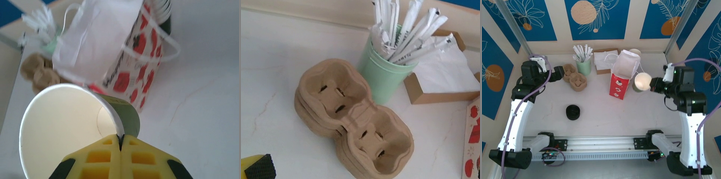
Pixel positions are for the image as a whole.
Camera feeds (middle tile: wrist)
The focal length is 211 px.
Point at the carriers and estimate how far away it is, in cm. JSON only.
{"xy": [355, 124], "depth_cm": 32.4}
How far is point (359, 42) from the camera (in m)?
0.570
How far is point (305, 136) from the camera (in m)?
0.399
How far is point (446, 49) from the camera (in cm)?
32.6
